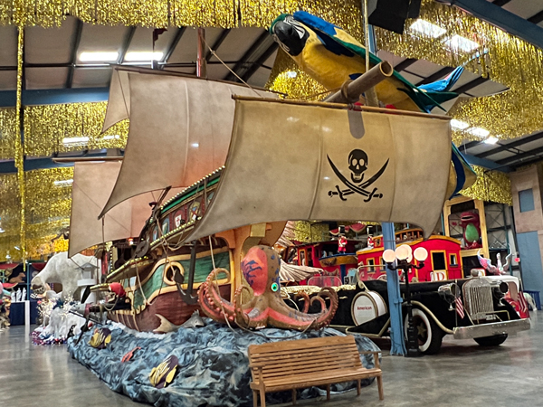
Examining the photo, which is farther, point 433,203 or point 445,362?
point 445,362

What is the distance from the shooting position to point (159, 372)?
16.9 ft

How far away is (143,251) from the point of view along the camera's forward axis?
7.52 meters

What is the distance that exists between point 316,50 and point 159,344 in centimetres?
387

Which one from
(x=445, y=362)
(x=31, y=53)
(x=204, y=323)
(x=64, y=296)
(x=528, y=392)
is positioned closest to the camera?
(x=528, y=392)

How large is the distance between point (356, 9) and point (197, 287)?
18.1 ft

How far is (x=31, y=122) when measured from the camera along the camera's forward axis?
11875mm

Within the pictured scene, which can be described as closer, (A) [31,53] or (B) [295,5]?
(B) [295,5]

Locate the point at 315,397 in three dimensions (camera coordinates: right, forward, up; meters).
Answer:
(0.46, 5.25, -2.03)

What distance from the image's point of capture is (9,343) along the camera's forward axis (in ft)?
47.0

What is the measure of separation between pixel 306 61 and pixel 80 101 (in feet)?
26.6

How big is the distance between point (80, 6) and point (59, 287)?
25.0 meters

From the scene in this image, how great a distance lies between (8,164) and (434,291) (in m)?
13.0

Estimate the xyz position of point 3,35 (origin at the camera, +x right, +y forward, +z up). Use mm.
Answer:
(-4975, 9289, 3113)

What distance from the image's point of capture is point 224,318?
17.6 feet

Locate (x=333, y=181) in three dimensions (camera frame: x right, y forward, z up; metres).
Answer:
(0.63, 5.12, 0.23)

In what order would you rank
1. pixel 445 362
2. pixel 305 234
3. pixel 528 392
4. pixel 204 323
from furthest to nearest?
pixel 305 234, pixel 445 362, pixel 204 323, pixel 528 392

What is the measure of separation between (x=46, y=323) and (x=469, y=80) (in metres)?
15.1

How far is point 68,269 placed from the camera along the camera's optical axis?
654 inches

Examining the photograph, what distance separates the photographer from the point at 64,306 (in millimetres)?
14133

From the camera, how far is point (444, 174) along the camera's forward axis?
19.4ft

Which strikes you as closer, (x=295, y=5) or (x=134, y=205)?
(x=295, y=5)

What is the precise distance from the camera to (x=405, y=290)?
834 centimetres
